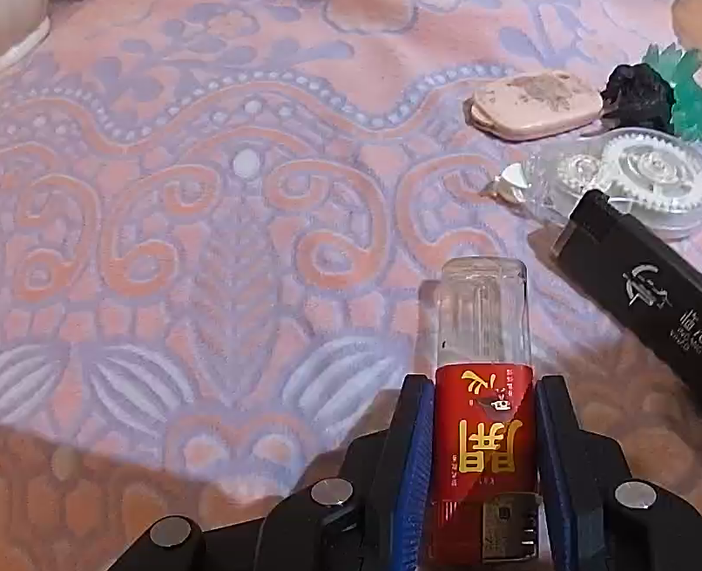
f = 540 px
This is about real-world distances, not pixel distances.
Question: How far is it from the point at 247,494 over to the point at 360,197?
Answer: 3.8 inches

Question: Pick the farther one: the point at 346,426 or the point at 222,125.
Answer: the point at 222,125

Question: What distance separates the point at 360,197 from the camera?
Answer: 6.6 inches

